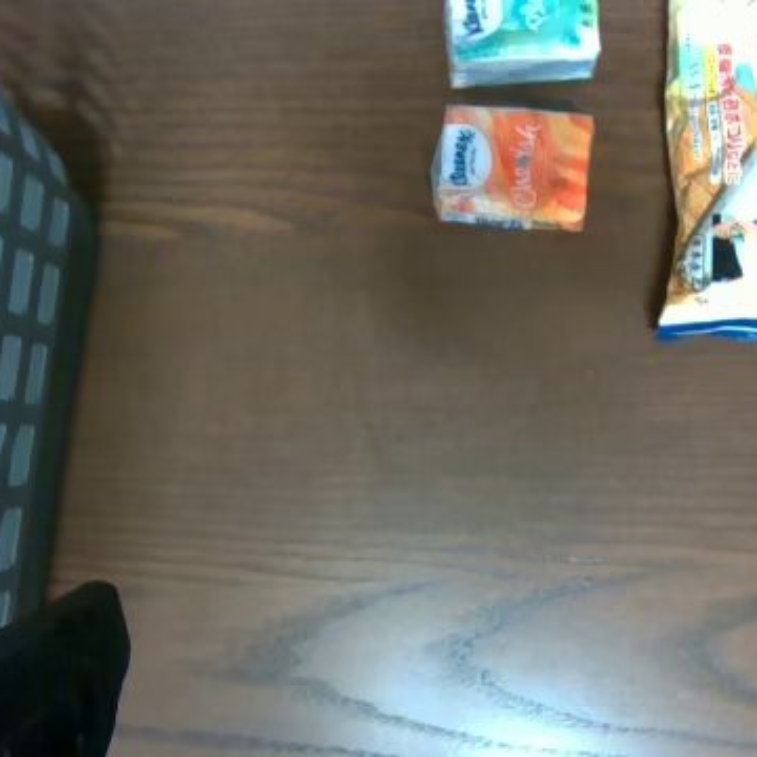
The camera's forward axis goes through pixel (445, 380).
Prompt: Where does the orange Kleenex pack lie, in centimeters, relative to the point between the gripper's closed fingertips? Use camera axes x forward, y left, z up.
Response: (23.0, -3.3, 14.3)

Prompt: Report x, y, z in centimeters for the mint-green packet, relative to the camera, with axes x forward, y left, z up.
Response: (32.9, -3.4, 16.4)

